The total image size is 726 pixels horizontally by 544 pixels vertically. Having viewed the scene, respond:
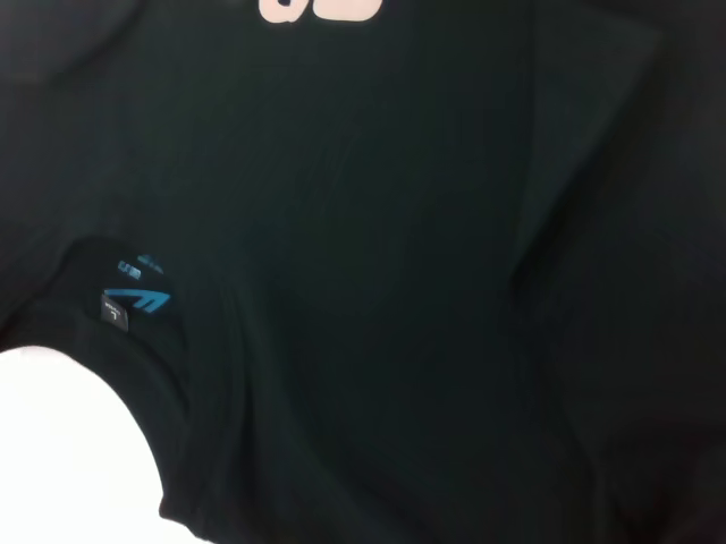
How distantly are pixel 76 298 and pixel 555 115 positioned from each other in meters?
0.244

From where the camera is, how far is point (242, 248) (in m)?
0.290

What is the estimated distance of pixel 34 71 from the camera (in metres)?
0.400

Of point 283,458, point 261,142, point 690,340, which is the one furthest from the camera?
point 261,142

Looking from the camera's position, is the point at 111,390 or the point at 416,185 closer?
the point at 416,185

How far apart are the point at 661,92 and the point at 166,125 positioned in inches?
8.90

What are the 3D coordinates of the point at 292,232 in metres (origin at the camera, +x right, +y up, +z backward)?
(-0.031, 0.017, -0.277)

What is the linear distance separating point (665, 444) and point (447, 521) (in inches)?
2.80

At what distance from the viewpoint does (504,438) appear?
0.214 m

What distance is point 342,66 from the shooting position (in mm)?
280

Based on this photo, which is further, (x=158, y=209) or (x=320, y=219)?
(x=158, y=209)

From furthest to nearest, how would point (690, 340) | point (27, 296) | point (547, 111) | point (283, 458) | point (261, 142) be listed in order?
point (27, 296) > point (261, 142) > point (283, 458) > point (547, 111) > point (690, 340)

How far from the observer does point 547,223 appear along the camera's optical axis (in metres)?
0.217

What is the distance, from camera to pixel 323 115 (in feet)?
0.919

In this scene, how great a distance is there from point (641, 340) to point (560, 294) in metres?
0.027

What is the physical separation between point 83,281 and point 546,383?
236mm

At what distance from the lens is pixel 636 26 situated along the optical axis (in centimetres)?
21.3

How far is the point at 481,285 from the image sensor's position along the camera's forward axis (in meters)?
0.227

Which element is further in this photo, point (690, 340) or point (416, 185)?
point (416, 185)

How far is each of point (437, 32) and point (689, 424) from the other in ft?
0.524

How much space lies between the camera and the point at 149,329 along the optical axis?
30.9 cm

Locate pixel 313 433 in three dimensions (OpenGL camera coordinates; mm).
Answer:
(-21, -59, -253)

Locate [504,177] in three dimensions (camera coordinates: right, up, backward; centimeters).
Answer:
(4.5, 3.2, -23.0)
